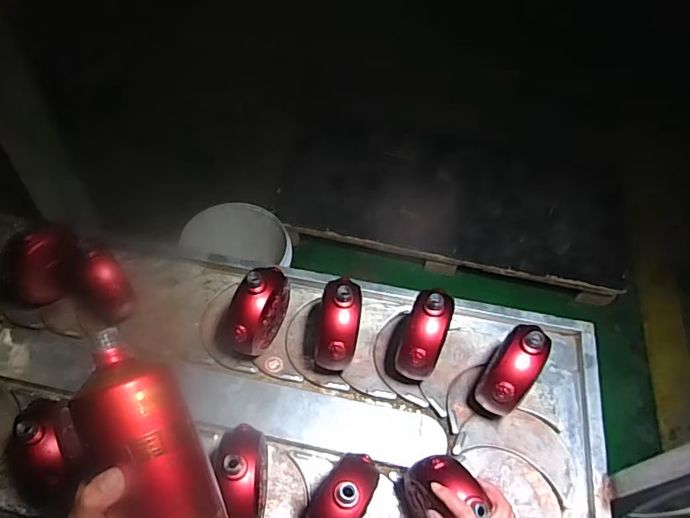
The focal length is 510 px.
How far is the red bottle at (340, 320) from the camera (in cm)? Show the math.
Endpoints: (344, 277), (332, 373)
Physical size: about 15.2 cm
Size in pixels = sqrt((344 - 332)^2 + (373 - 277)^2) = 97 px
Depth = focal length * physical size / size in pixels = 510 * 15.2 / 97 = 79.9 cm
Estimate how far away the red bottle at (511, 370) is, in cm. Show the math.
Endpoints: (540, 327), (484, 413)
Physical size: about 15.5 cm
Size in pixels = sqrt((540 - 484)^2 + (413 - 327)^2) = 103 px
Depth = focal length * physical size / size in pixels = 510 * 15.5 / 103 = 76.7 cm
